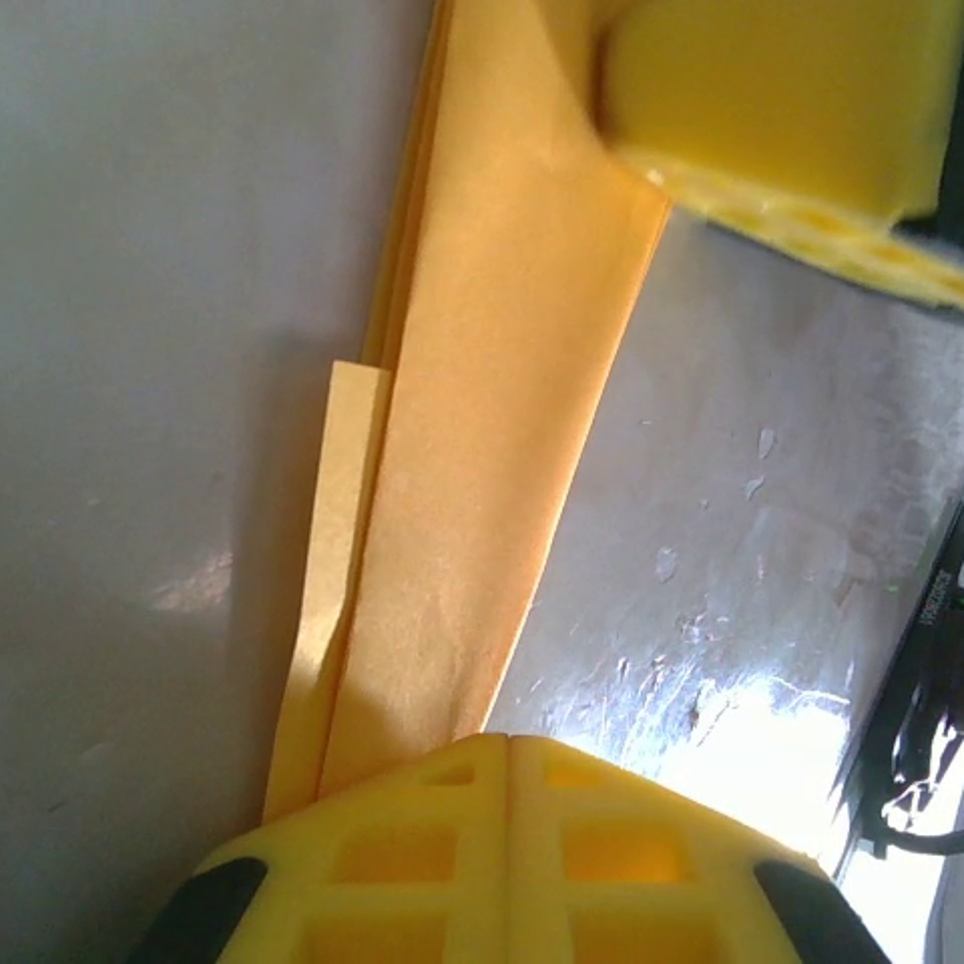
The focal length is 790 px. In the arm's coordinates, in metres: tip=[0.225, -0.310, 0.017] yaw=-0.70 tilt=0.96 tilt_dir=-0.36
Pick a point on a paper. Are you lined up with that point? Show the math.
Paper: at (525, 235)
Going straight down, the gripper lands at: (460, 758)
Gap right in the picture: about 0.010 m
Gap up in the picture: about 0.063 m
Picture right, in the arm's axes = (cos(yaw), sin(yaw)) = (cos(-0.70), sin(-0.70)) = (0.765, -0.644)
Picture up, in the arm's axes = (-sin(yaw), cos(yaw)) = (0.644, 0.765)
Move = gap right * picture right + gap up * picture up = 0.010 * (0.765, -0.644) + 0.063 * (0.644, 0.765) = (0.048, 0.042) m
Goal = tip + move = (0.225, -0.310) + (0.048, 0.042) = (0.273, -0.268) m
Length of the move = sqrt(0.048^2 + 0.042^2) = 0.064 m
Lined up (within 0.02 m)? 0.064 >= 0.02, so no
